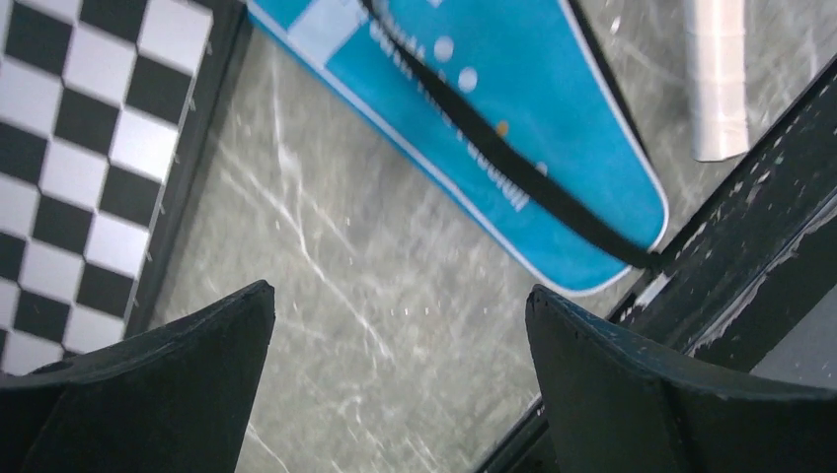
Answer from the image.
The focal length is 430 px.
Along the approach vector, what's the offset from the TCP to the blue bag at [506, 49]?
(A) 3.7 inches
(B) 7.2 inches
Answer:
B
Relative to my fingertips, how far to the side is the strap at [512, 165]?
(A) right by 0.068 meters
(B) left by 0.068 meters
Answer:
A
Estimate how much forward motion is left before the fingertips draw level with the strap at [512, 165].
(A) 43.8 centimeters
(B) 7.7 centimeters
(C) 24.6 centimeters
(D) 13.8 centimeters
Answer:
D
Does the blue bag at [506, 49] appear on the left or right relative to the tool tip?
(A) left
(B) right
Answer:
B
